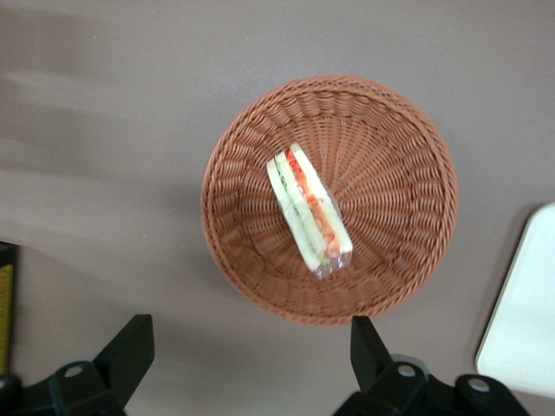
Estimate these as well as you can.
Estimate the left/right move needed to align the gripper with the sandwich located at (309, 211).
Right 4.3 cm.

in gripper frame, up/down to the sandwich located at (309, 211)?
Up 2.3 cm.

